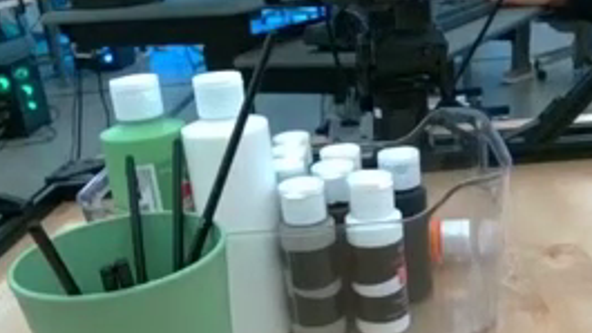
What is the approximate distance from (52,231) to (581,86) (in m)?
0.537

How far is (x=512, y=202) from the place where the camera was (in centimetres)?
62.9

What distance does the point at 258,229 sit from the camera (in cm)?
42.3

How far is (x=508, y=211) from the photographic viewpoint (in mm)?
612

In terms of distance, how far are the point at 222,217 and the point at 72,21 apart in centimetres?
106.8

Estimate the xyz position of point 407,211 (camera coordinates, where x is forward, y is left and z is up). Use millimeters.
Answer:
(454, -71, -29)

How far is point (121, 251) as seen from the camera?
34.3 cm

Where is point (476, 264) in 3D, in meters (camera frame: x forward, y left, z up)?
(0.493, -0.127, -0.069)

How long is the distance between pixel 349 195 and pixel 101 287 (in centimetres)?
15.2

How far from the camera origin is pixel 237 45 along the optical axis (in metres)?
1.235

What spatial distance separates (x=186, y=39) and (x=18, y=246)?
2.175 feet

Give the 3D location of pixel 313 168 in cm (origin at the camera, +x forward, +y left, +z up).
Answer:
(45.2, -1.2, -0.2)

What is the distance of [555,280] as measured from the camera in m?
0.482

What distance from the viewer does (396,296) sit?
17.15 inches

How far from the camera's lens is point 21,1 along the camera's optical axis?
4633 millimetres

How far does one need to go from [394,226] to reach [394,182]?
37 millimetres

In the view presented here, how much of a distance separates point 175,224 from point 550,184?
0.435 m

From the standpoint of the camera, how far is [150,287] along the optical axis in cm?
27.6
